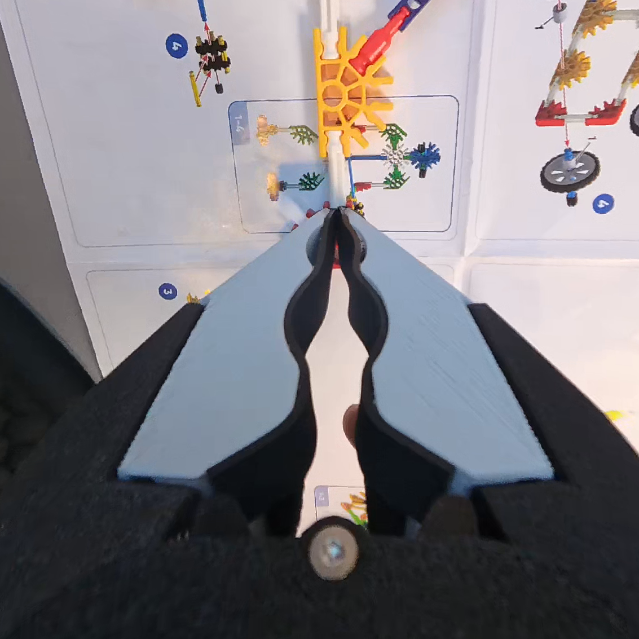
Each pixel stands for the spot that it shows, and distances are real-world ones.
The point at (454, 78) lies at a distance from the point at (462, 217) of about 4.6 centimetres.
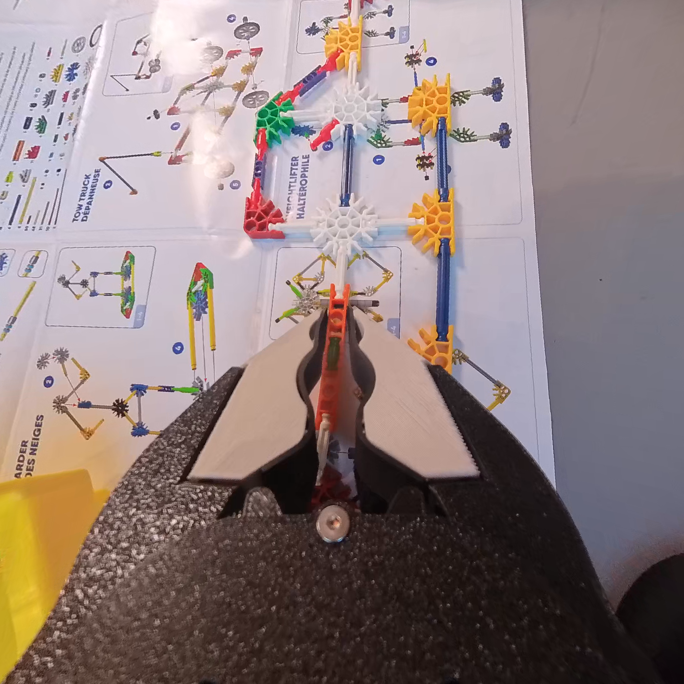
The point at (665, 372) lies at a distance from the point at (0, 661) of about 34.2 centimetres.
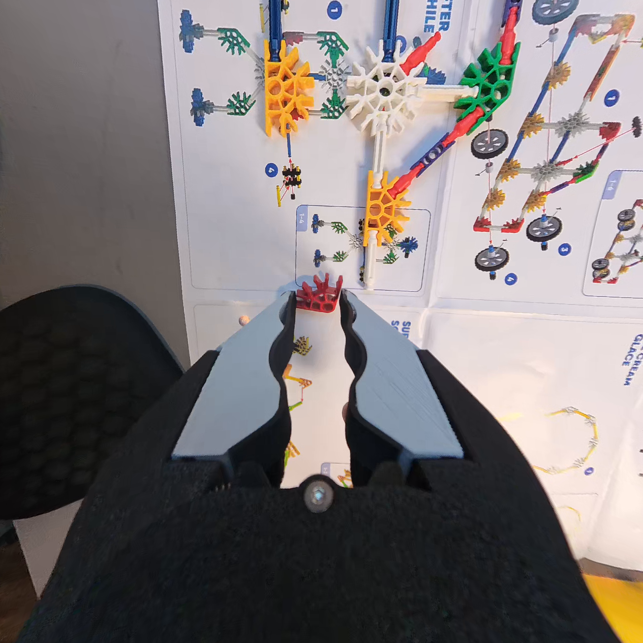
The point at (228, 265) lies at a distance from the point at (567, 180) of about 18.9 centimetres.
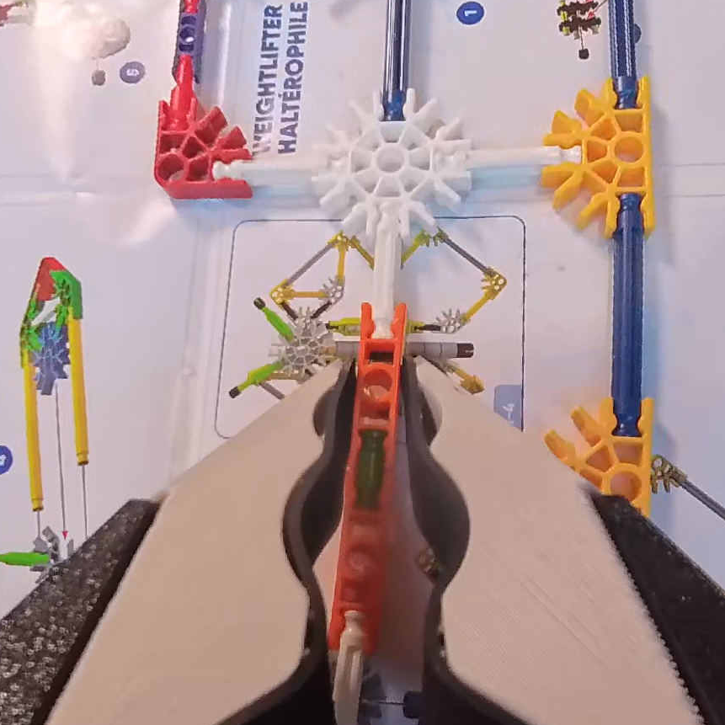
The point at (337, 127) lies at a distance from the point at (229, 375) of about 6.8 centimetres.
